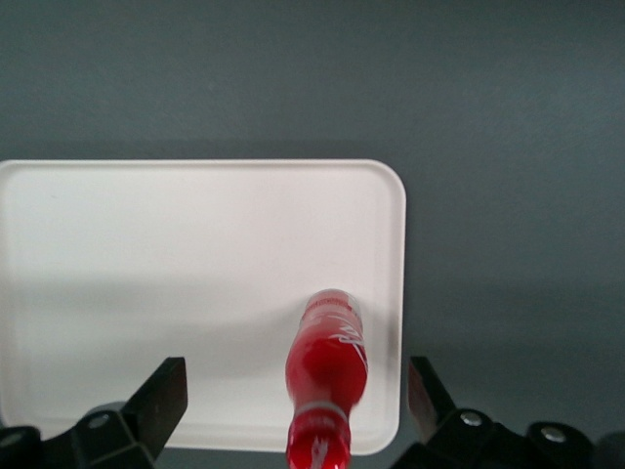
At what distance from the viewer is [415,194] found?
1.083 feet

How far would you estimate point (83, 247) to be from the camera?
0.346m

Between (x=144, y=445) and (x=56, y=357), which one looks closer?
(x=144, y=445)

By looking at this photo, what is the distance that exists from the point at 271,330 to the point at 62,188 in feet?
0.761

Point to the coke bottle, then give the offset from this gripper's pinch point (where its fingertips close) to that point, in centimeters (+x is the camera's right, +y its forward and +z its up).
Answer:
[328, 356], offset (1.6, 5.4, -1.4)

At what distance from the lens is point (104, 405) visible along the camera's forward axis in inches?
14.23

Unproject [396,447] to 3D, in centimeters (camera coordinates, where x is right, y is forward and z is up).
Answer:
(7.6, 35.4, -20.2)

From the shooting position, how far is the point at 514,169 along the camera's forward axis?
324mm

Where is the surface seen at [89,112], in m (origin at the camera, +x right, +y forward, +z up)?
(-0.205, 0.335, 0.110)

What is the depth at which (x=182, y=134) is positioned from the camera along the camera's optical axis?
33.4 centimetres

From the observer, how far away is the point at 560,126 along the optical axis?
31.9 centimetres

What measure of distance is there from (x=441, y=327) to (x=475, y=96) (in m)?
0.205

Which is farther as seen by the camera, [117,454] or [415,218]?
[415,218]

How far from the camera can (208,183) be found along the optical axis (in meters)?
0.335

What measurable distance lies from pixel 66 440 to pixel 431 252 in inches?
11.57

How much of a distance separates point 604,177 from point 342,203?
8.96 inches

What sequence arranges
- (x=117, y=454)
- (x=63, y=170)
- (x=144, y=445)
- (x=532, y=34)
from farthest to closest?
(x=63, y=170) > (x=532, y=34) > (x=144, y=445) > (x=117, y=454)

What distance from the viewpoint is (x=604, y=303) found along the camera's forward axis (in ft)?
1.089

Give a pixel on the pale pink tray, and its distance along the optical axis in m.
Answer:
(147,254), 0.344 m
